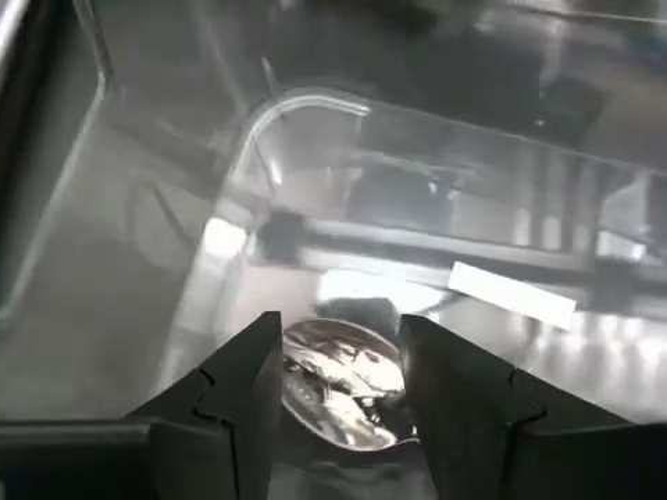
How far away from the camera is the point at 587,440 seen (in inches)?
1.91

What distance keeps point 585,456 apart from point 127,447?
0.04 metres

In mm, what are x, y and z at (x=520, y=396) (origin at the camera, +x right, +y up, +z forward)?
(27, -21, 67)

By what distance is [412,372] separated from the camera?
0.10m

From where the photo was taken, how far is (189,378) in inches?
2.74

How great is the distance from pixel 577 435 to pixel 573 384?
11.1cm

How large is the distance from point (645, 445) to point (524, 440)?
19 mm

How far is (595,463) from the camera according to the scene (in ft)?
0.16

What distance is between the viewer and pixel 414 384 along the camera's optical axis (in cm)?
9.6

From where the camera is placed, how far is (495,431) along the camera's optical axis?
0.214 feet

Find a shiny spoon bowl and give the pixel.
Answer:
(339, 397)

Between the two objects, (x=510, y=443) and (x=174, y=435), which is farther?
(x=510, y=443)

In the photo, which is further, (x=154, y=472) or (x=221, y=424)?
(x=221, y=424)

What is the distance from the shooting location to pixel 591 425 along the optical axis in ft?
0.19

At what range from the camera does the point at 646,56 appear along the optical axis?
0.17 m

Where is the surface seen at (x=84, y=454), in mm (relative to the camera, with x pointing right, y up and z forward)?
(-20, -16, 34)
